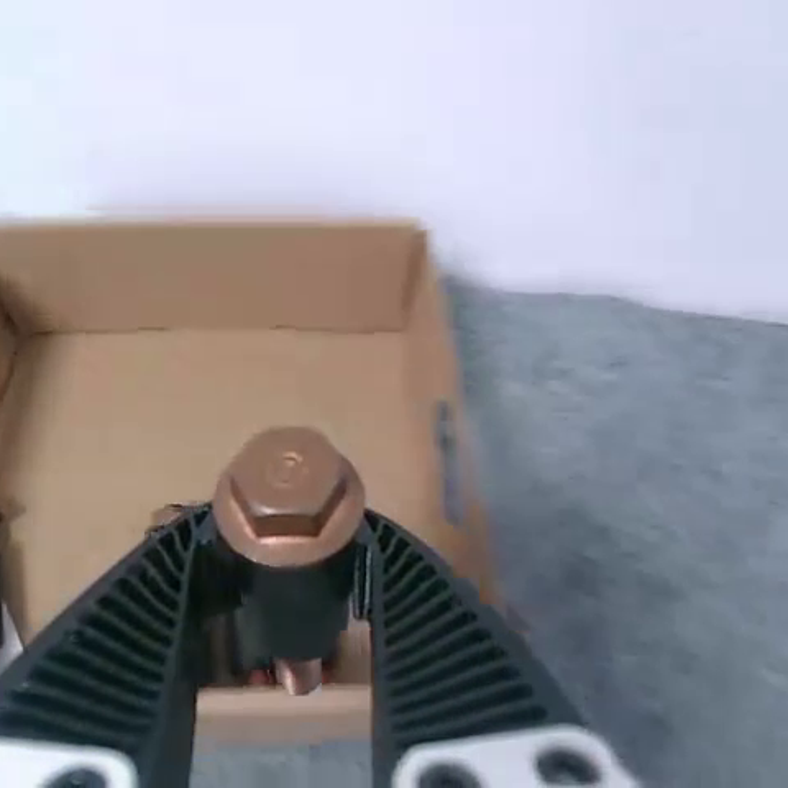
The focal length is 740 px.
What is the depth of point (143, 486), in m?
0.312
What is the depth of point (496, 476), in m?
0.326
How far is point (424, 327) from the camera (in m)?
0.334
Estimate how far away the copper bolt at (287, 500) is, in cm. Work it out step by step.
Real size ~ 2.1 cm
Opposite edges: (240, 453), (337, 550)
Apparent size = sqrt((337 - 240)**2 + (550 - 453)**2) = 137 px
Depth = focal length * real size / apparent size = 740 * 2.1 / 137 = 11.3 cm
